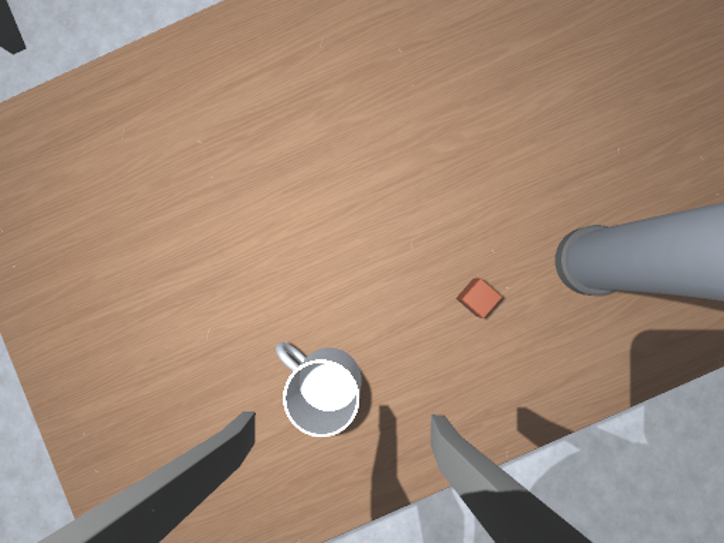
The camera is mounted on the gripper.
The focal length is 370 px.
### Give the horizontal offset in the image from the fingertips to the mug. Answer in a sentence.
Seen from the wrist camera, the mug is offset from the fingertips by 51 millimetres to the left.

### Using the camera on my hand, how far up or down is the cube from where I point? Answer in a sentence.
From the hand camera's perspective, the cube is offset from the gripper centerline by 33 millimetres up.

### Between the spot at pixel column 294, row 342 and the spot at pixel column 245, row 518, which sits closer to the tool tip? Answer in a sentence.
Of the spot at pixel column 294, row 342 and the spot at pixel column 245, row 518, the one the claw is nearest to is the spot at pixel column 294, row 342.

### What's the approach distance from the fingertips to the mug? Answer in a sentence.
The along-axis distance from the fingertips to the mug works out to 327 millimetres.

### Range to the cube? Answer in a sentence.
The range from the camera to the cube is 457 millimetres.

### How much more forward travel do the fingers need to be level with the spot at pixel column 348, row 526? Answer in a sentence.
Along the gripper's pointing direction, the spot at pixel column 348, row 526 lies ahead of the fingertips by 323 millimetres.

